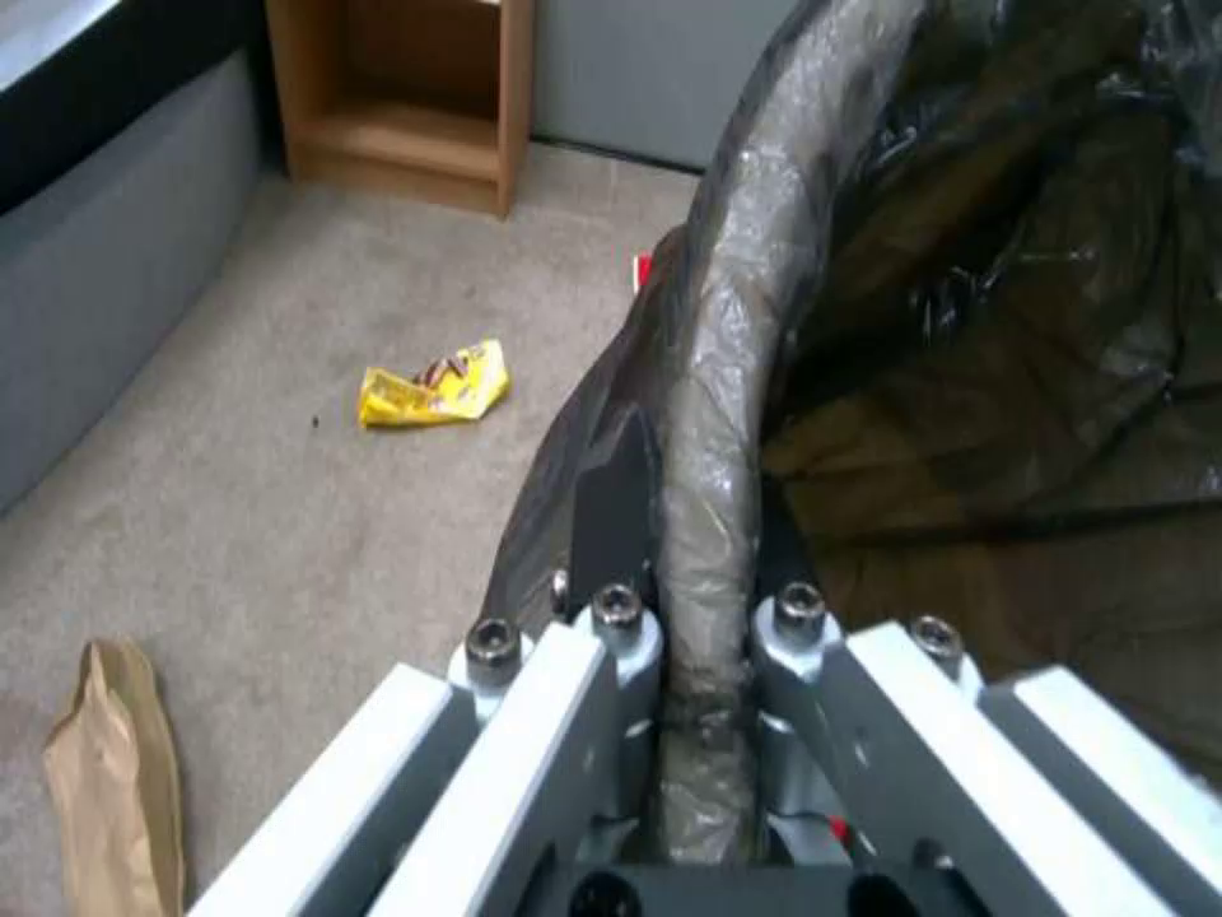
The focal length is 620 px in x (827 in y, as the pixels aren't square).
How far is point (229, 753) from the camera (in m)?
0.50
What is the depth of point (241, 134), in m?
0.95
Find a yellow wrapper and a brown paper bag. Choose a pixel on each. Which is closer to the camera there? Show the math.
Yellow wrapper: at (392, 403), depth ≈ 73.7 cm
Brown paper bag: at (108, 755), depth ≈ 43.3 cm
Compare the depths: 43.3 < 73.7
Closer to the camera: brown paper bag
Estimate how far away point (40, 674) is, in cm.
52.0
